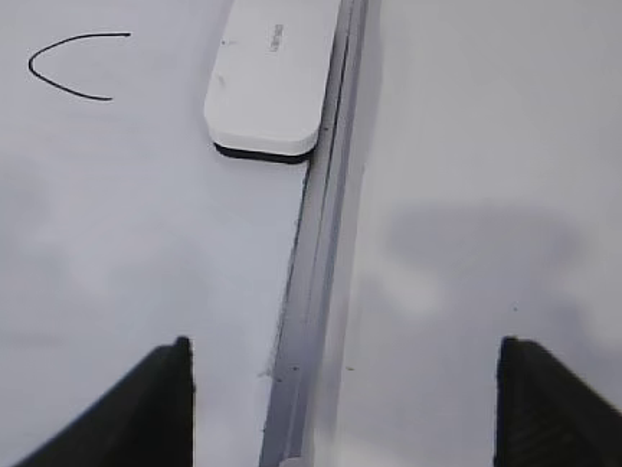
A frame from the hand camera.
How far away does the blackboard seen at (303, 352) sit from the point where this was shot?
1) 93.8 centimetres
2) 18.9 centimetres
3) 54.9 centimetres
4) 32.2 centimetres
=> 4
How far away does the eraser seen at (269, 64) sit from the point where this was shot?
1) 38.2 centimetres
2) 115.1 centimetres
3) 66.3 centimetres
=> 1
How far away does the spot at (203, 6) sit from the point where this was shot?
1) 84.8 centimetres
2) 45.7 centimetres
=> 2
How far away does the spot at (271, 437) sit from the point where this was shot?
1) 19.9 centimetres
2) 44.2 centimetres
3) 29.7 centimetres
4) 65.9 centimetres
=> 3
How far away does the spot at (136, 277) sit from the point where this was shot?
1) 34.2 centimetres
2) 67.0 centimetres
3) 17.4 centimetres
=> 1
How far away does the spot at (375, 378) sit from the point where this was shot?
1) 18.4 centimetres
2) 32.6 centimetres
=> 2
